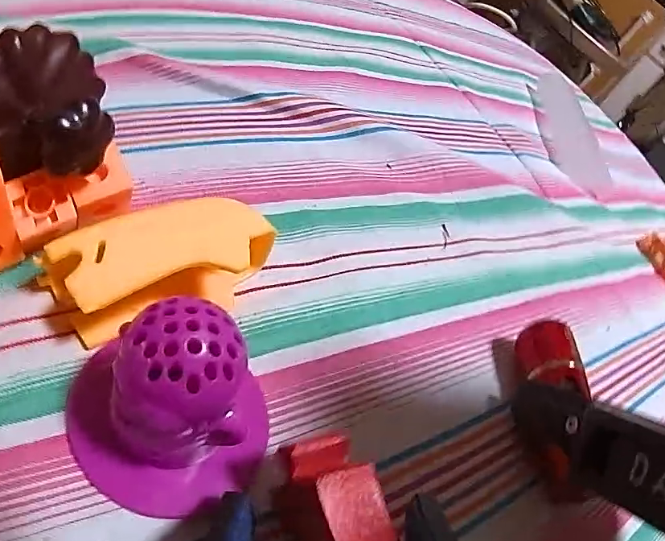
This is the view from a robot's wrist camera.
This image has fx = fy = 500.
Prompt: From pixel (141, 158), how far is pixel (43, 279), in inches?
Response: 2.8 inches.

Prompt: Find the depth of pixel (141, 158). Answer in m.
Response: 0.185 metres.

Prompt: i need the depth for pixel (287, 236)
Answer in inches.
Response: 7.3 inches.

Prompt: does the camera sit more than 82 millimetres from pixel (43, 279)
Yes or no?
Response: Yes.

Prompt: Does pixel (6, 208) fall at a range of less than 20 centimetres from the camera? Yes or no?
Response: Yes.

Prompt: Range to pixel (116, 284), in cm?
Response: 12.2 centimetres.

